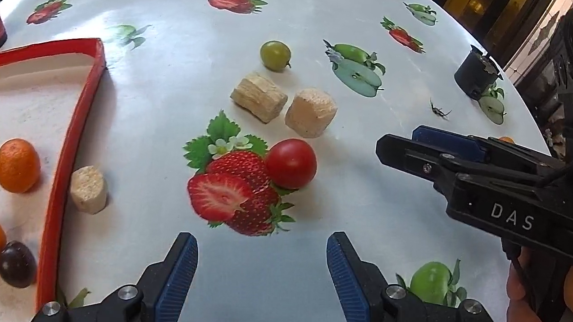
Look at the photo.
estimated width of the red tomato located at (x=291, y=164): 3.2 centimeters
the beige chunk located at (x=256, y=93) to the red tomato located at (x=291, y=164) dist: 6.2 centimeters
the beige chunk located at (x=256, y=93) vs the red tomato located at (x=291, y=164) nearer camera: The red tomato
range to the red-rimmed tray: 18.3 centimeters
